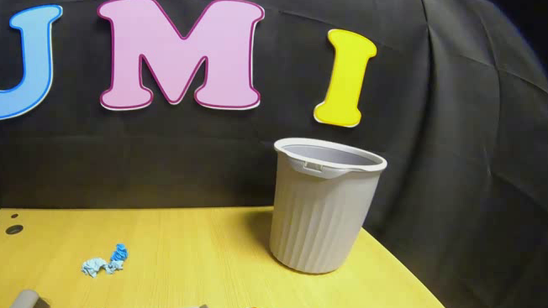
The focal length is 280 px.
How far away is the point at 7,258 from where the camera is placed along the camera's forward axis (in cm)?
30.9

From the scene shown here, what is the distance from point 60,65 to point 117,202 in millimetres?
426

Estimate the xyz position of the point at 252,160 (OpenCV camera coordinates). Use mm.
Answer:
(-55, 20, 691)

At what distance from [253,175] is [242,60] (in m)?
0.332

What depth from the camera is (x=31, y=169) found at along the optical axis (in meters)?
0.471

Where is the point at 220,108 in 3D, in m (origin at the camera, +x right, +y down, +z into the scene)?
(-0.116, -0.118, 0.602)

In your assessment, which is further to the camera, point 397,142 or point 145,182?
point 397,142

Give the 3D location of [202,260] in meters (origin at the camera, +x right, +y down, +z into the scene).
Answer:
(-0.134, 0.241, 0.482)

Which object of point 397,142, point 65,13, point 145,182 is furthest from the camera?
point 397,142

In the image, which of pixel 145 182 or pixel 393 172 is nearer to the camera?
pixel 145 182

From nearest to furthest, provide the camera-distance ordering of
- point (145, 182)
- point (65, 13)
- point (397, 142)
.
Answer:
point (65, 13) < point (145, 182) < point (397, 142)

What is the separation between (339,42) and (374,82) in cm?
16.4

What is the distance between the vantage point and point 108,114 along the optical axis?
0.512 m

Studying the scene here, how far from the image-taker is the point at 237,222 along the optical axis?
2.164 ft

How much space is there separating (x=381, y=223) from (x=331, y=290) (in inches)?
22.06

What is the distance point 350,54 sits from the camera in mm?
669

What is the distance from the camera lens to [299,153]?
23.69 inches

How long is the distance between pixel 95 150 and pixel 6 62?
34.8 centimetres

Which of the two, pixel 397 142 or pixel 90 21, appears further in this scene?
pixel 397 142

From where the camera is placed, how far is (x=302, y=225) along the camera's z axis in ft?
1.527

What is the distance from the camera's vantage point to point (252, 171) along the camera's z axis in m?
0.703

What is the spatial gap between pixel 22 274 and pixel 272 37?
796mm

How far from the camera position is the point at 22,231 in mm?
409
